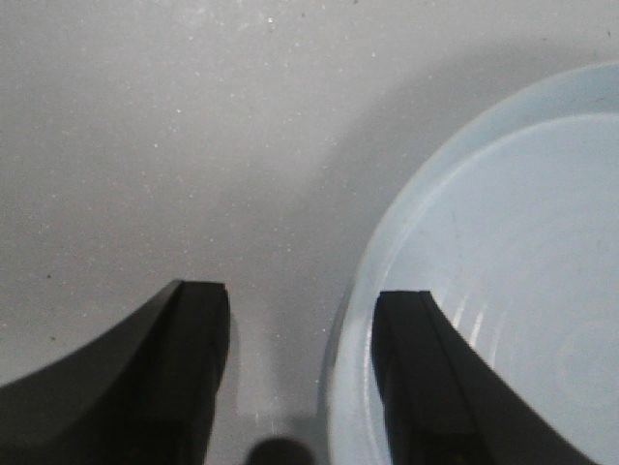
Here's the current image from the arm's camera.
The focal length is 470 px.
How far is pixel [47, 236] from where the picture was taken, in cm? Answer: Its depth is about 13.0 cm.
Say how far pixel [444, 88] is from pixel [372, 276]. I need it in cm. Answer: 6.0 cm or so.
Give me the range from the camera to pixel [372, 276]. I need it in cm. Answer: Looks like 13.4 cm.
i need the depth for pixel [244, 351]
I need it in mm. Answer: That's 139 mm.
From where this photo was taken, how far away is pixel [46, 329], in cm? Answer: 13.1 cm, roughly.
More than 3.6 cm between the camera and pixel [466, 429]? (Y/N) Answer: Y
